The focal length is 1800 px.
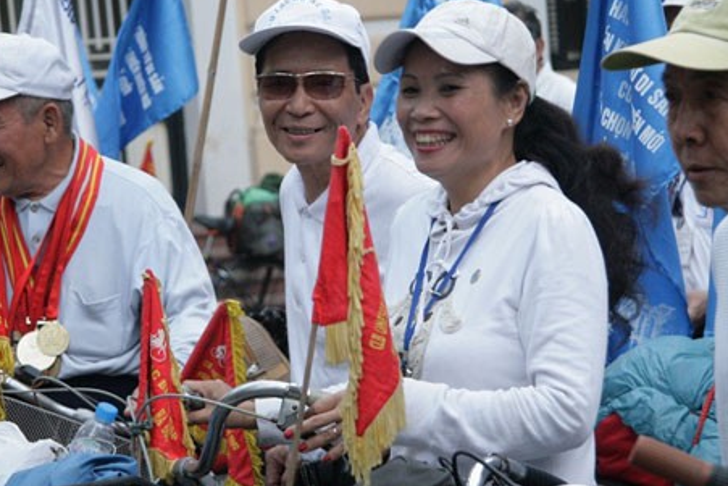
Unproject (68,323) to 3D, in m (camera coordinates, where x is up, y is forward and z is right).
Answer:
(-0.23, 5.20, -0.86)

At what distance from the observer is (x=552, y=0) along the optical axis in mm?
13099

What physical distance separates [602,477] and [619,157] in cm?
86

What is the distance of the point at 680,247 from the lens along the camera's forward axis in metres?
6.78

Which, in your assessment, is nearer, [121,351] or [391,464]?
[391,464]

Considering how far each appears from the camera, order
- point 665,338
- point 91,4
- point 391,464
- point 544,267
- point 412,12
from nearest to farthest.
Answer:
point 391,464
point 544,267
point 665,338
point 412,12
point 91,4

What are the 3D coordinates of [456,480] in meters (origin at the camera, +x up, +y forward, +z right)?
(-0.44, 3.33, 0.17)

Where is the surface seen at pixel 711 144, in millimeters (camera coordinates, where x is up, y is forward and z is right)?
(176, 3233, 620)

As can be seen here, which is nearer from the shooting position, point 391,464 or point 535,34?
point 391,464

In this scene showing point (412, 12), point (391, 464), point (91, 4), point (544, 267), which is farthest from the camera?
point (91, 4)

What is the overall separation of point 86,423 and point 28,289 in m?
1.29

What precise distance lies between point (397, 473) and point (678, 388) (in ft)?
5.89

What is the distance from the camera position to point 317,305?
3.29 meters

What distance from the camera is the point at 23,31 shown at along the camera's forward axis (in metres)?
8.49

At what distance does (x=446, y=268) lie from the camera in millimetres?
3939

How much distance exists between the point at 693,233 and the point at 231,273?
5899 mm

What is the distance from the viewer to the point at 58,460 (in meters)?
3.64

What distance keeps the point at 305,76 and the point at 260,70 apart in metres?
0.16

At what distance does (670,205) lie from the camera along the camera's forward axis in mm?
6582

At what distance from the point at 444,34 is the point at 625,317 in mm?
1504

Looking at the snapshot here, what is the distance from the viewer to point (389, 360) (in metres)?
3.26

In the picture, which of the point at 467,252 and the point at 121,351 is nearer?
the point at 467,252

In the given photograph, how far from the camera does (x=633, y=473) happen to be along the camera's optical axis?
4706 millimetres
